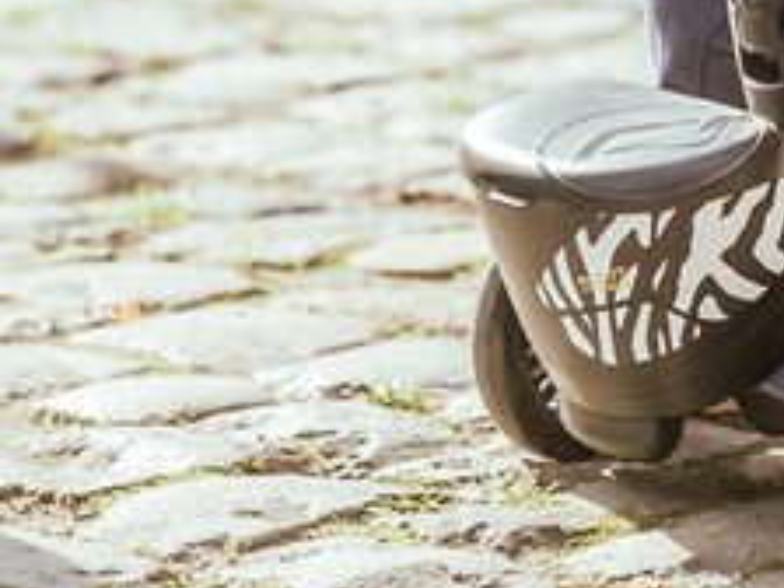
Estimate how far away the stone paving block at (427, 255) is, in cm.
587.9
